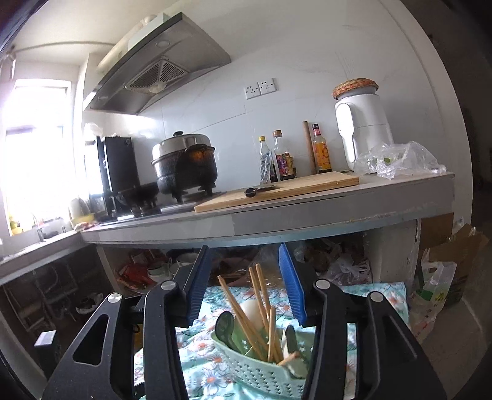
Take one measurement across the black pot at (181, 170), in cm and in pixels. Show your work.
Actual span ≈ 25.5 cm
Opposite edges: (156, 180), (216, 166)
Span in pixels = sqrt((216 - 156)^2 + (180 - 166)^2) = 62 px
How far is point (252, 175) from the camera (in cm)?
102.3
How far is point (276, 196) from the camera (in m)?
0.45
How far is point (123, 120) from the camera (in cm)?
131.7
